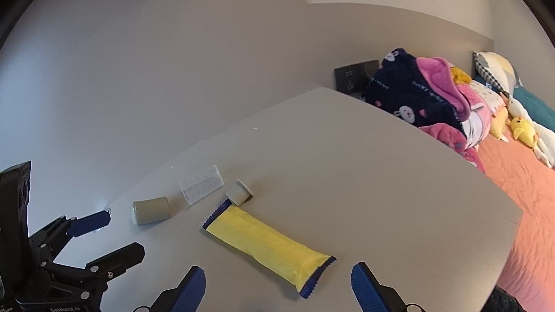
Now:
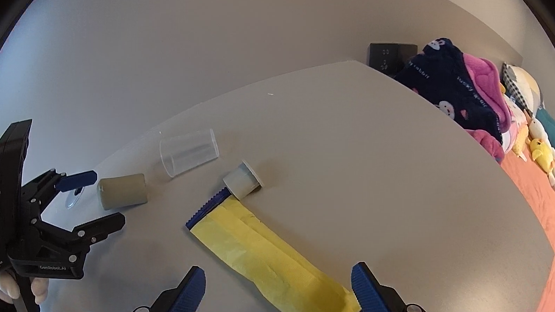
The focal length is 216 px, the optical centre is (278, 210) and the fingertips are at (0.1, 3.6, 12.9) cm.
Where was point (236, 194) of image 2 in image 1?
[236, 202]
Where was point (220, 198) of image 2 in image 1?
[225, 206]
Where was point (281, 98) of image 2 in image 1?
[265, 130]
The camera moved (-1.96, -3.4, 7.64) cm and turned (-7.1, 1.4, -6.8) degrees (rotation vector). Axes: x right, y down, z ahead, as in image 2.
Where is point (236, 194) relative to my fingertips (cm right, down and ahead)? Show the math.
Match in image 1: (236, 202)
Lens distortion: small
Without the rotation = (236, 202) rotated by (7.1, -1.4, 6.8) degrees = (233, 170)
Parallax in y = 170 − 194 = -24 px
Pixels from centre = 170 − 210 = -40 px
Depth = (focal length × move down − pixels from centre × move ahead) ÷ parallax = (216 × (-3.4) − (-40) × 7.64) ÷ (-24) = (-734.4 − (-305.6)) ÷ (-24) = -428.8 ÷ (-24) = 17.9 cm
Right of the camera = (x − centre x) × depth ÷ focal length = (236 − 278) × 17.9 ÷ 216 = -3.5 cm
Down from the camera = (y − centre y) × depth ÷ focal length = (194 − 210) × 17.9 ÷ 216 = -1.3 cm
From the fingertips = (right, down, depth) − fingertips = (-3.5, -1.3, 17.9) − (0.1, 3.6, 12.9) = (-3.6, -4.9, 5.0) cm
Would the fingertips close on that exact spot? no
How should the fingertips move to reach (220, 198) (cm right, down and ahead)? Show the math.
Match in image 1: (225, 206)
Lens distortion: small
Without the rotation = (225, 206) rotated by (7.1, -1.4, 6.8) degrees = (221, 172)
Parallax in y = 172 − 198 = -26 px
Pixels from centre = 172 − 210 = -38 px
Depth = (focal length × move down − pixels from centre × move ahead) ÷ parallax = (216 × (-3.4) − (-38) × 7.64) ÷ (-26) = (-734.4 − (-290.32)) ÷ (-26) = -444.08 ÷ (-26) = 17.1 cm
Right of the camera = (x − centre x) × depth ÷ focal length = (220 − 278) × 17.1 ÷ 216 = -4.6 cm
Down from the camera = (y − centre y) × depth ÷ focal length = (198 − 210) × 17.1 ÷ 216 = -1.0 cm
From the fingertips = (right, down, depth) − fingertips = (-4.6, -1.0, 17.1) − (0.1, 3.6, 12.9) = (-4.7, -4.6, 4.2) cm
Would the fingertips close on that exact spot? no
